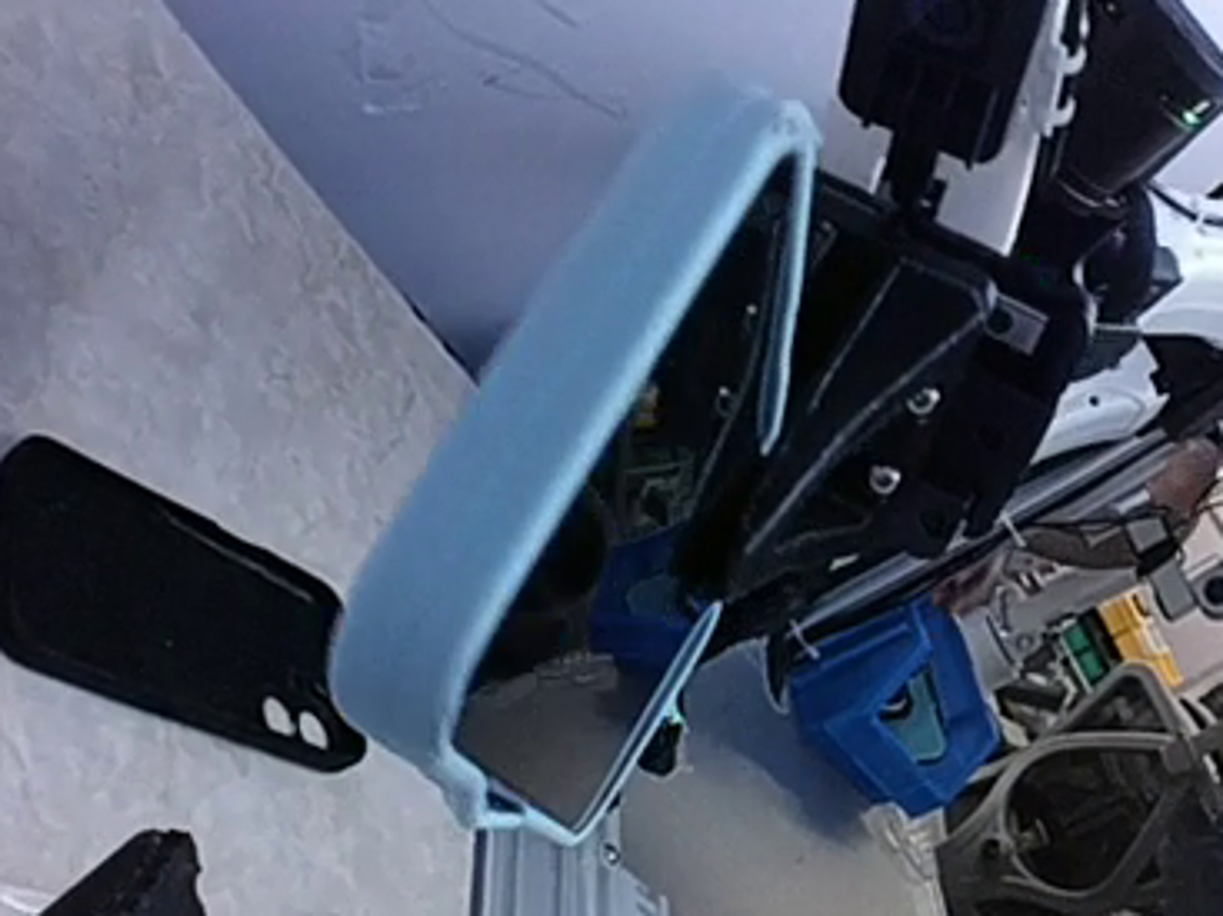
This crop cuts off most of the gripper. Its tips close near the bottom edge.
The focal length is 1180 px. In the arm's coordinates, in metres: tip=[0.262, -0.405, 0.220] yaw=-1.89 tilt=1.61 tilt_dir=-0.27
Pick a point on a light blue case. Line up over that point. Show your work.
Light blue case: at (434, 594)
Going straight down, the gripper lands: below the picture
Gap right in the picture ≈ -0.034 m
Gap up in the picture ≈ 0.005 m
Picture right, in the arm's axes = (cos(yaw), sin(yaw)) = (cos(-1.89), sin(-1.89)) = (-0.314, -0.949)
Picture up, in the arm's axes = (-sin(yaw), cos(yaw)) = (0.949, -0.314)
Move = gap right * picture right + gap up * picture up = -0.034 * (-0.314, -0.949) + 0.005 * (0.949, -0.314) = (0.015, 0.031) m
New position = tip + move = (0.262, -0.405) + (0.015, 0.031) = (0.277, -0.374) m
Distance to move = sqrt(0.015^2 + 0.031^2) = 0.034 m
Already lined up (within 0.02 m)? 0.034 >= 0.02, so no
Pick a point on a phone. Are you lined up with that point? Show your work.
Phone: at (121, 594)
Going straight down, the gripper lands: below the picture
Gap right in the picture ≈ 0.003 m
Gap up in the picture ≈ 0.202 m
Picture right, in the arm's axes = (cos(yaw), sin(yaw)) = (cos(-1.89), sin(-1.89)) = (-0.314, -0.949)
Picture up, in the arm's axes = (-sin(yaw), cos(yaw)) = (0.949, -0.314)
Move = gap right * picture right + gap up * picture up = 0.003 * (-0.314, -0.949) + 0.202 * (0.949, -0.314) = (0.191, -0.066) m
New position = tip + move = (0.262, -0.405) + (0.191, -0.066) = (0.453, -0.471) m
Distance to move = sqrt(0.191^2 + (-0.066)^2) = 0.202 m
Lined up (within 0.02 m)? 0.202 >= 0.02, so no
